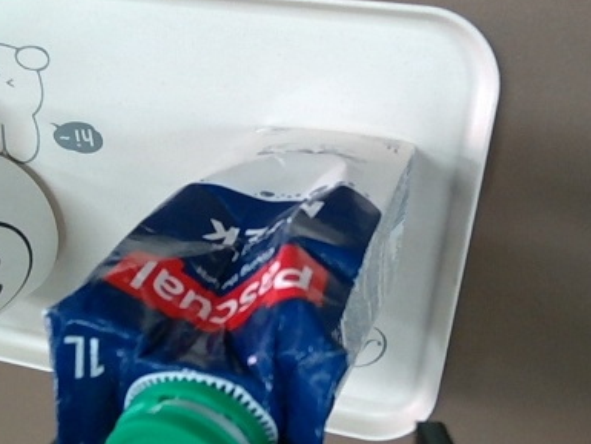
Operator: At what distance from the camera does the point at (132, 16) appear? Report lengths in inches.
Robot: Somewhere near 11 inches.
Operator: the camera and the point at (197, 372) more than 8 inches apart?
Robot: no
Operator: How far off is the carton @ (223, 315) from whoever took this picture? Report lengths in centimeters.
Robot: The depth is 13 centimeters.
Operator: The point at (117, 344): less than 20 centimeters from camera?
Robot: yes
